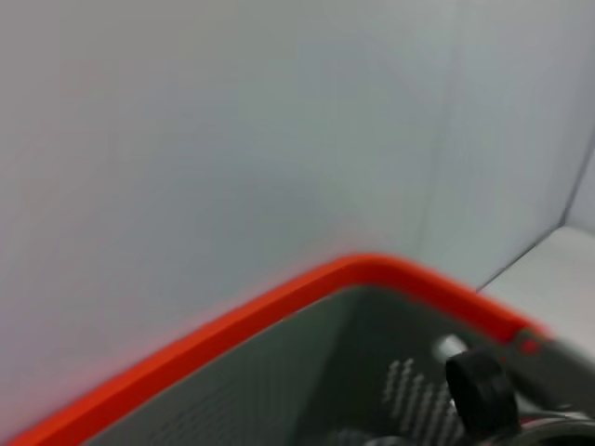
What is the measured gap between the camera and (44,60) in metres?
0.211

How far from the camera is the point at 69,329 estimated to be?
275 mm

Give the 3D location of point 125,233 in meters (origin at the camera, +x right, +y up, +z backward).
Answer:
(-0.079, -0.003, -0.272)

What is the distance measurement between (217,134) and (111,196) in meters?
0.061

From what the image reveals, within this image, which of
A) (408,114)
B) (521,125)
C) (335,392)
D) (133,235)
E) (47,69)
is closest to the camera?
(47,69)

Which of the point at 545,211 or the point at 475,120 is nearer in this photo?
the point at 475,120

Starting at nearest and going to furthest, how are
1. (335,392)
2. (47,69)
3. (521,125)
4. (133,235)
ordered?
1. (47,69)
2. (133,235)
3. (335,392)
4. (521,125)

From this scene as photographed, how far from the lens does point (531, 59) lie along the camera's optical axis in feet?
1.653

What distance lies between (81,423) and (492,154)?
41.7cm

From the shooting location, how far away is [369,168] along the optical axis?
0.391 meters

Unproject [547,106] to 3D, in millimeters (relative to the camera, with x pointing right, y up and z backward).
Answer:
(259, 122, -581)

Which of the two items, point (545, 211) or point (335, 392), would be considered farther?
point (545, 211)

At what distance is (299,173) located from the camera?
340 mm

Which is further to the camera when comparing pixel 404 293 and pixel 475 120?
pixel 475 120

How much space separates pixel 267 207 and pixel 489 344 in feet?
0.561

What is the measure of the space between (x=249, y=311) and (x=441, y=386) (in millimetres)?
159

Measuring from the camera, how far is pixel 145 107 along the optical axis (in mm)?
249

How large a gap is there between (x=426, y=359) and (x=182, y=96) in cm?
26.2

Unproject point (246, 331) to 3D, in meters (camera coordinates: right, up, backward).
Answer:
(-0.028, -0.067, -0.361)

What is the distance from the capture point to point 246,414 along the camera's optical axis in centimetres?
40.0

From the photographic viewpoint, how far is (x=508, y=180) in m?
0.591

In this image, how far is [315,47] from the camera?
30.4cm

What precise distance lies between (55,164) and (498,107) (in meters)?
0.391
